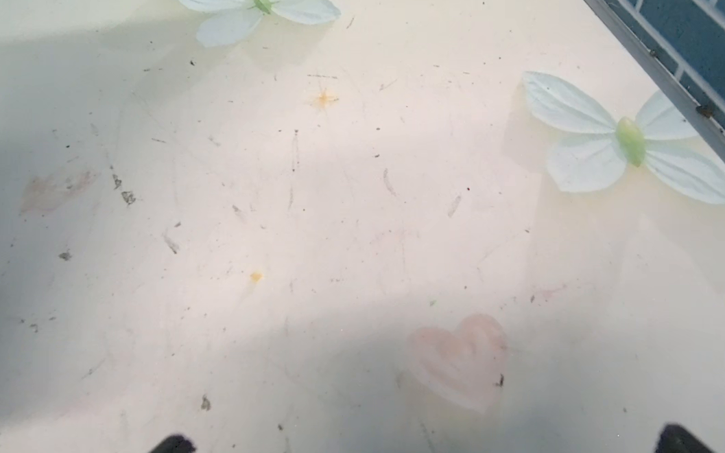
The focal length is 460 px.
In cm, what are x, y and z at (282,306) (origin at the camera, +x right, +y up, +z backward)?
(-2.9, -2.9, -18.8)

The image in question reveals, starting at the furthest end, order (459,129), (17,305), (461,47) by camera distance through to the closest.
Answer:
(461,47) → (459,129) → (17,305)

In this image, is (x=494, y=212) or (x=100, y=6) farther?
(x=100, y=6)

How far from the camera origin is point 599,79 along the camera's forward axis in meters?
0.25

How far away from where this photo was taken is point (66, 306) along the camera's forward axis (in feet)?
0.65

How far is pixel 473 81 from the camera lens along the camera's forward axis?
25.4cm

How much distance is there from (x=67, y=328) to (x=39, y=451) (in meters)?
0.04

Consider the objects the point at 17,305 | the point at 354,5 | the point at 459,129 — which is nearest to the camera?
the point at 17,305

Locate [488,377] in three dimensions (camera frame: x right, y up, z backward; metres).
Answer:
(0.046, -0.050, -0.166)

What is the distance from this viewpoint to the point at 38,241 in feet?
0.71

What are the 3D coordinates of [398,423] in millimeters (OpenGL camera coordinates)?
(13, -61, -161)

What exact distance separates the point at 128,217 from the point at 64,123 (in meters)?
0.08

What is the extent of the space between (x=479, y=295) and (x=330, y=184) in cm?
8.4

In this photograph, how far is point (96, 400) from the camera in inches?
6.93

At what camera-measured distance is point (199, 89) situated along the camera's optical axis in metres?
0.27

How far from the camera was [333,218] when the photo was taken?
0.21m

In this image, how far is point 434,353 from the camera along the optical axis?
6.81 inches

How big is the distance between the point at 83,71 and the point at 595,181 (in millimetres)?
286

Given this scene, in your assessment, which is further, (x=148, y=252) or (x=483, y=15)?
(x=483, y=15)

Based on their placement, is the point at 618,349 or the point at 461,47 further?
the point at 461,47

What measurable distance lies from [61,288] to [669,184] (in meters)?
0.27

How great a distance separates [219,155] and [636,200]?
200 mm

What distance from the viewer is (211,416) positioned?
6.66 inches
